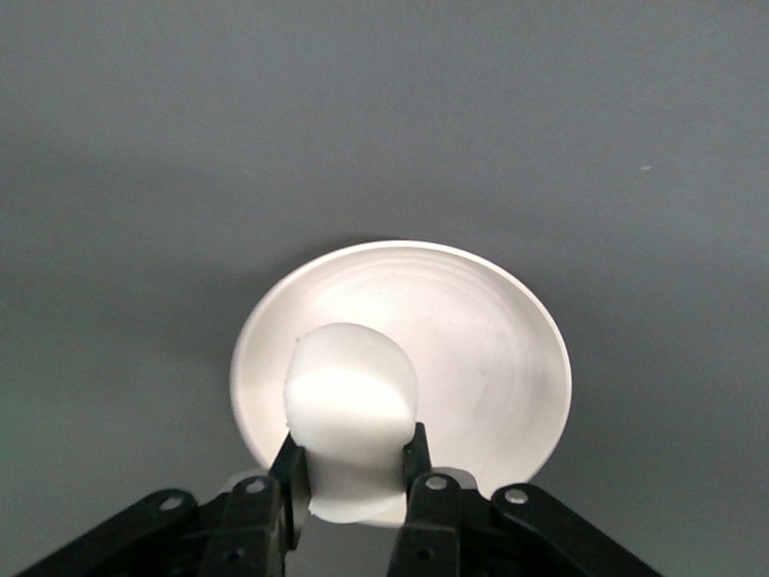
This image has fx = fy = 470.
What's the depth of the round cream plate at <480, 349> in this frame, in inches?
11.1in.
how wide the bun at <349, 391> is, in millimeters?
39mm.
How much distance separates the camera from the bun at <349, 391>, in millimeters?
139mm.
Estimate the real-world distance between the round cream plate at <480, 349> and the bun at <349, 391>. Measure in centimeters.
15.8cm.
